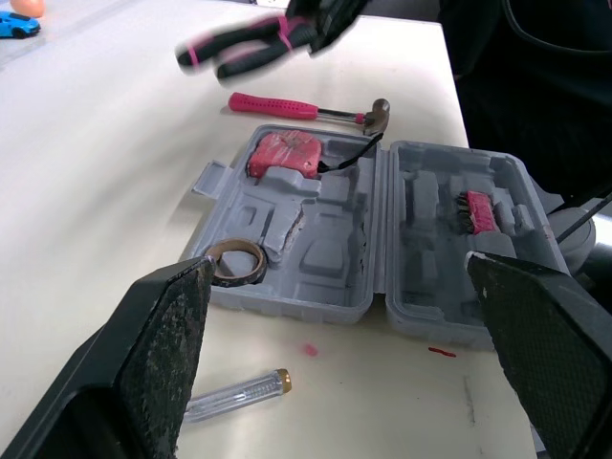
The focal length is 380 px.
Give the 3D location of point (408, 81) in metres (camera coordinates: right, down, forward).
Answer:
(0.132, -0.193, 0.491)

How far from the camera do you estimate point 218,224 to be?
0.276 m

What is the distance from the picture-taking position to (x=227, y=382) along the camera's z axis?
207 mm

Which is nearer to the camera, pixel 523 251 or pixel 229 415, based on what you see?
pixel 229 415

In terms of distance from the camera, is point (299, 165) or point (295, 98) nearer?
point (299, 165)

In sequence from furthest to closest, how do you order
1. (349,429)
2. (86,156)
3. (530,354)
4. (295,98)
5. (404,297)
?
1. (295,98)
2. (86,156)
3. (404,297)
4. (349,429)
5. (530,354)

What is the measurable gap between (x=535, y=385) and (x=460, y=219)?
231mm

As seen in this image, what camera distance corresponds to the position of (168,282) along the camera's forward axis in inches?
2.93

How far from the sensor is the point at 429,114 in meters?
0.428

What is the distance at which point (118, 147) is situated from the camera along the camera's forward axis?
375 mm

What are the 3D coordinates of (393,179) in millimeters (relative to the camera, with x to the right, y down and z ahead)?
(71, -41, 312)

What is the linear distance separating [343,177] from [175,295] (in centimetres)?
27.0

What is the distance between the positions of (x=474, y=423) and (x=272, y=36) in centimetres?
27.1

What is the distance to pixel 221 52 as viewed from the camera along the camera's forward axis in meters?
0.244

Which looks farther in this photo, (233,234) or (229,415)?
(233,234)

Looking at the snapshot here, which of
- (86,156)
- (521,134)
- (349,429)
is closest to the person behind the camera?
(349,429)

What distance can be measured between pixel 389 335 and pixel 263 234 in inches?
4.39

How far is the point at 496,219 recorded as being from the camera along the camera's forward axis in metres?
0.288

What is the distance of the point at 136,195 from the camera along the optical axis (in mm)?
323

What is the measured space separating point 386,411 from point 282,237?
12.9cm

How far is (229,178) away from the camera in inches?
12.11

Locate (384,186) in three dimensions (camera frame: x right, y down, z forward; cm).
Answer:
(6.2, -3.4, 30.6)

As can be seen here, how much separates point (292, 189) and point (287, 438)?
0.601ft
